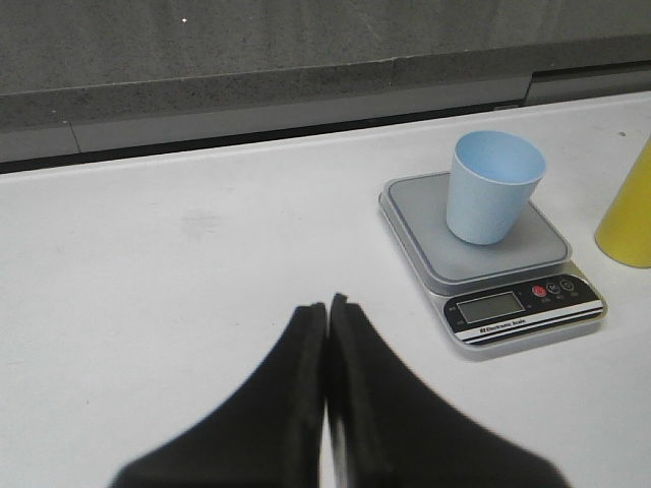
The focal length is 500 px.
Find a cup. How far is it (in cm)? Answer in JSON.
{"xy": [498, 167], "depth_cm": 45.8}
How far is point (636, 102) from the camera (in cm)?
73.7
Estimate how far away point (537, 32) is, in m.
0.668
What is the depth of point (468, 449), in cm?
6.2
